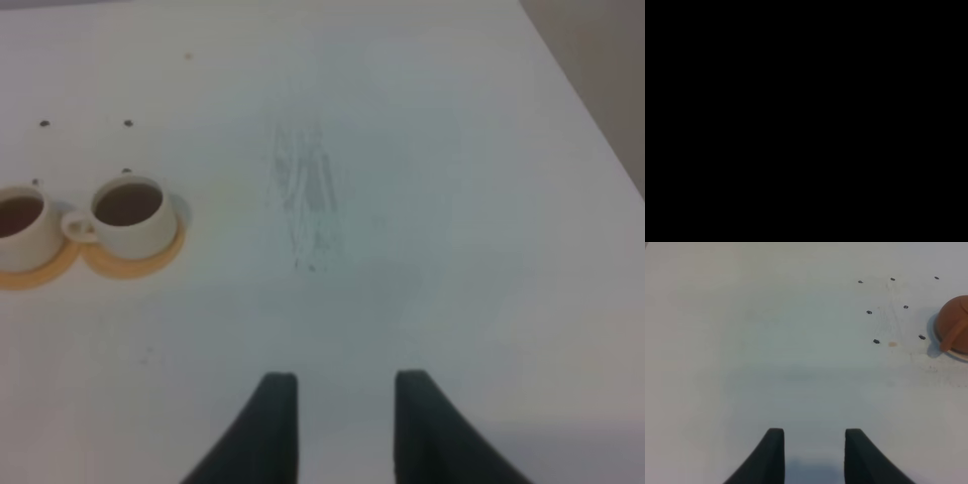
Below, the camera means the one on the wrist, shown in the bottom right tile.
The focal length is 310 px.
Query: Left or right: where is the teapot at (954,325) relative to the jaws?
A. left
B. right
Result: B.
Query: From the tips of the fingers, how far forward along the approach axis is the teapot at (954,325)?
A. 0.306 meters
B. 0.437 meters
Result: A.
